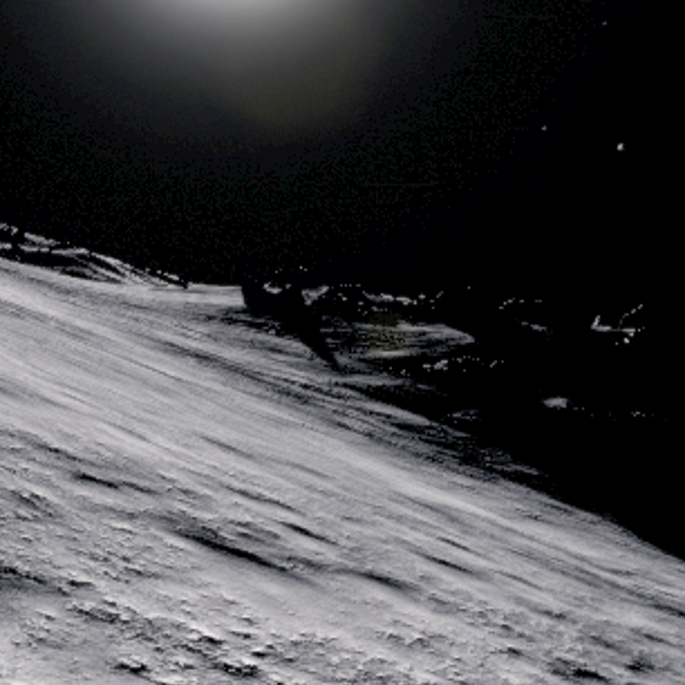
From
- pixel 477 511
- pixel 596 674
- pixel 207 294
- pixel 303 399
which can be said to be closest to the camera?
pixel 596 674

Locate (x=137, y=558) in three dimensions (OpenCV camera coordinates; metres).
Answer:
(-1.34, 1.47, 4.79)

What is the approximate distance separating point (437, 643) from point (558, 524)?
1443cm

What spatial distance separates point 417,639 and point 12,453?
360cm

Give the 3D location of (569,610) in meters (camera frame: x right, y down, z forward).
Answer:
(3.16, 3.73, 9.18)

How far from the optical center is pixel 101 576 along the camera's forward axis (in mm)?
4206

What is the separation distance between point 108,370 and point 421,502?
6910mm

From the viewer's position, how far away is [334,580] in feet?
20.2

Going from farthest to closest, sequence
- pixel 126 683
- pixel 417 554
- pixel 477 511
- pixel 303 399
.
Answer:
pixel 303 399 > pixel 477 511 > pixel 417 554 > pixel 126 683

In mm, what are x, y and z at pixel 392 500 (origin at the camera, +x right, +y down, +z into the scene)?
(987, 3051, 13215)

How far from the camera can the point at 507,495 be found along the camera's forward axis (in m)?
20.3

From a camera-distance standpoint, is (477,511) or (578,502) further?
(578,502)

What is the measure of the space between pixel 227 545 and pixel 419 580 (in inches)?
101

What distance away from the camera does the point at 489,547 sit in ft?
40.0

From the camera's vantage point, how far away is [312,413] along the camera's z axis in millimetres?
23474

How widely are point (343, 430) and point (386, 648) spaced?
56.7ft

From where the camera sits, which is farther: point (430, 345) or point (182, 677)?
point (430, 345)

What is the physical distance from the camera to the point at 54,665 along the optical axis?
9.71ft

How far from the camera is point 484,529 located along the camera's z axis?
1434 centimetres

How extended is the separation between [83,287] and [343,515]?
4053 centimetres

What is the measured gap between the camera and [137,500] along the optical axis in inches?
246

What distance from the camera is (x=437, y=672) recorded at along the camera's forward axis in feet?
15.5

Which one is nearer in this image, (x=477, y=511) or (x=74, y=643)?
(x=74, y=643)
